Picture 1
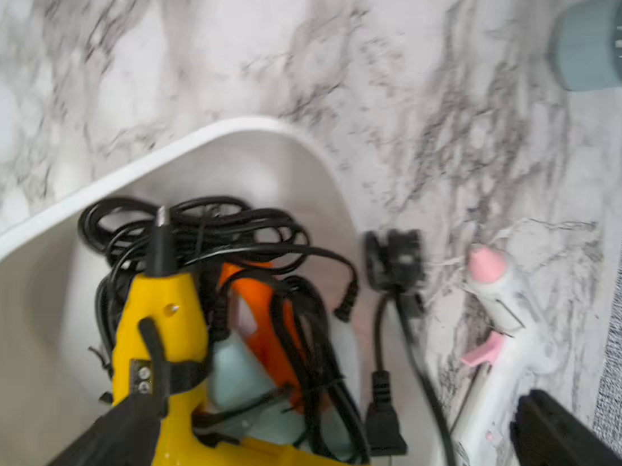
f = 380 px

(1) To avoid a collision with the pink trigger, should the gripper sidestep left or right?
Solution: left
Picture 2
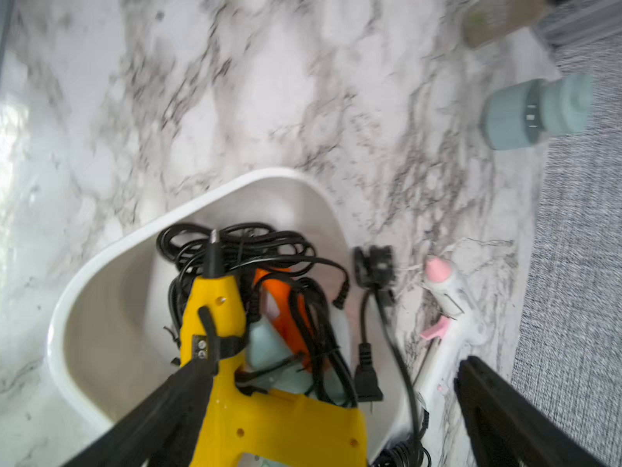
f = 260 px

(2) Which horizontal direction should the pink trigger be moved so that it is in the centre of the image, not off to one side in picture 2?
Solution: left
